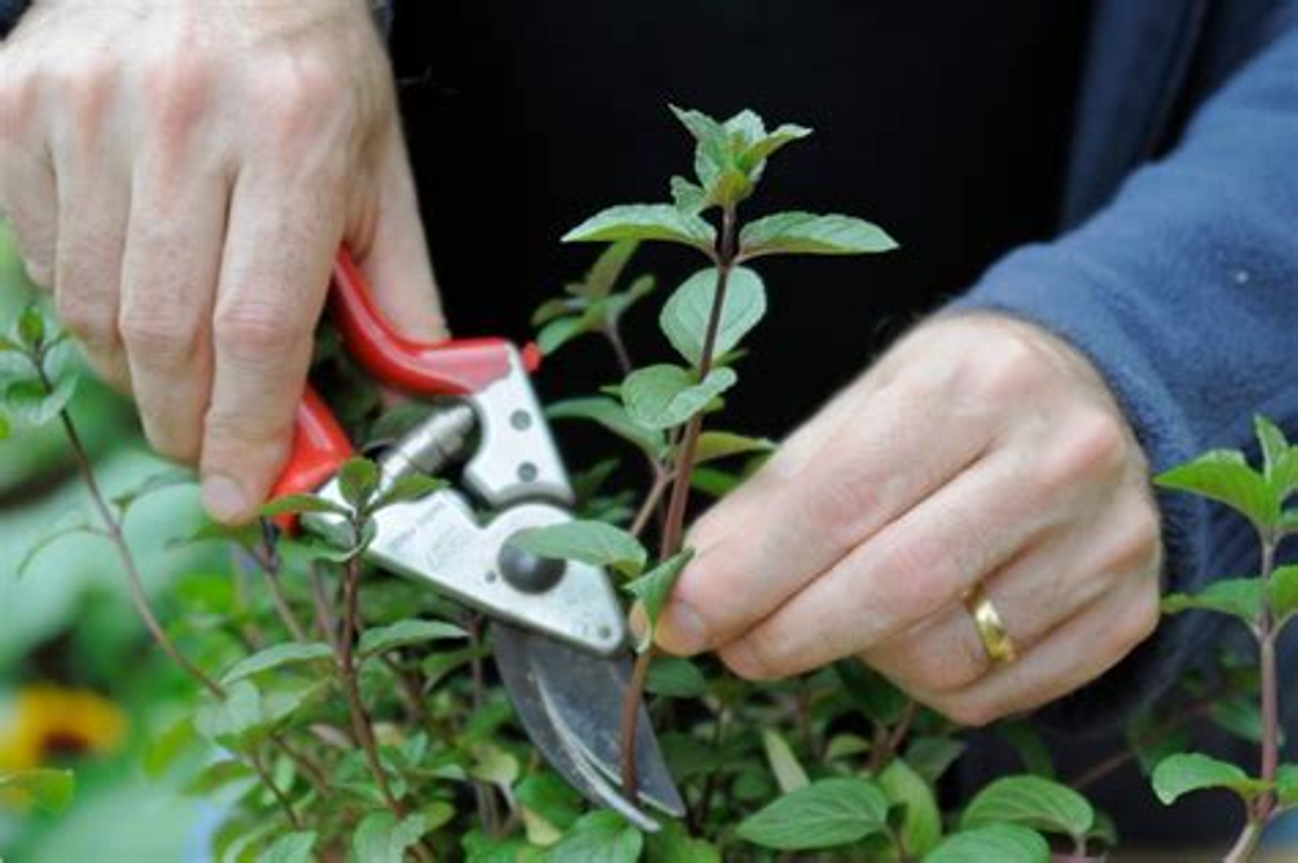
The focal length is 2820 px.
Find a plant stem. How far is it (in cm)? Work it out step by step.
Pixel: (677, 502)
Endpoints: (622, 787), (732, 206)
Size in pixels = √((732 - 622)² + (787 - 206)²) = 591 px
True size ≈ 12.4 cm
Depth = focal length × true size / size in pixels = 2820 × 12.4 / 591 = 59.2 cm
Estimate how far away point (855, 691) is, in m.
0.675
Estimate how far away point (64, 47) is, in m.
0.651
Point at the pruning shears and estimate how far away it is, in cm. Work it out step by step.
Pixel: (477, 530)
Endpoints: (335, 261), (653, 826)
Size in pixels = √((653 - 335)² + (826 - 261)²) = 648 px
True size ≈ 15.2 cm
Depth = focal length × true size / size in pixels = 2820 × 15.2 / 648 = 66.1 cm
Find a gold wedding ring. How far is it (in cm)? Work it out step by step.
Pixel: (989, 628)
Endpoints: (973, 587), (1006, 664)
Size in pixels = √((1006 - 973)² + (664 - 587)²) = 84 px
True size ≈ 1.9 cm
Depth = focal length × true size / size in pixels = 2820 × 1.9 / 84 = 63.8 cm
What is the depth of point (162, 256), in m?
0.646
